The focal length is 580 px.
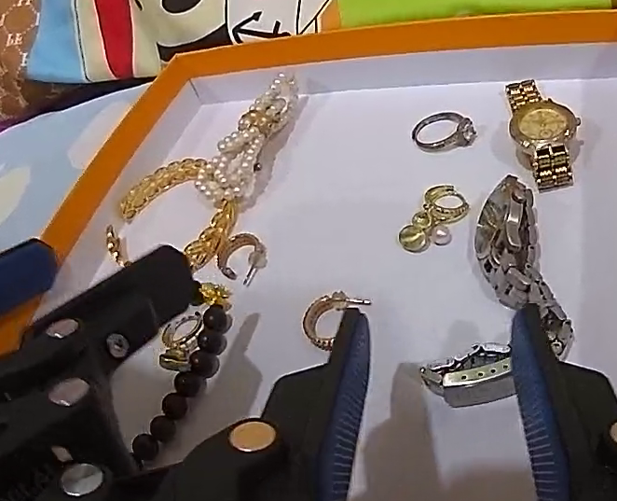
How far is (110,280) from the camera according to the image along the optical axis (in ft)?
0.445

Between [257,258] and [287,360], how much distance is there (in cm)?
4.3

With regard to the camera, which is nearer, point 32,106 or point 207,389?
point 207,389

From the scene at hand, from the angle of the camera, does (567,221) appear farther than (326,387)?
Yes

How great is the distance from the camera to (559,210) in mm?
167

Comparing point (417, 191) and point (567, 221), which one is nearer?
point (567, 221)

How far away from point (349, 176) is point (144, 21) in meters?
0.234

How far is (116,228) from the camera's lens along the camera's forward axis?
0.239 meters

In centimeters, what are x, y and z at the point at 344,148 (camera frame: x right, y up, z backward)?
(1.4, 4.0, -22.3)

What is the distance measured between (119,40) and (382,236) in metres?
0.291

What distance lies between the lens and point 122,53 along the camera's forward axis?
0.385 meters

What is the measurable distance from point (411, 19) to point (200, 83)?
12.5cm

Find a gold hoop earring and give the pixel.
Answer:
(330, 318)

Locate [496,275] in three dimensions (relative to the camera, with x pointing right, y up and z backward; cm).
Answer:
(5.2, -0.8, -15.5)

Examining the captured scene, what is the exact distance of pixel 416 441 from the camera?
0.142 meters

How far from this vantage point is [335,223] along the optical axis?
0.201m

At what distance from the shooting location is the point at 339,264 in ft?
0.619

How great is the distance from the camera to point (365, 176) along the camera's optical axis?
0.210m
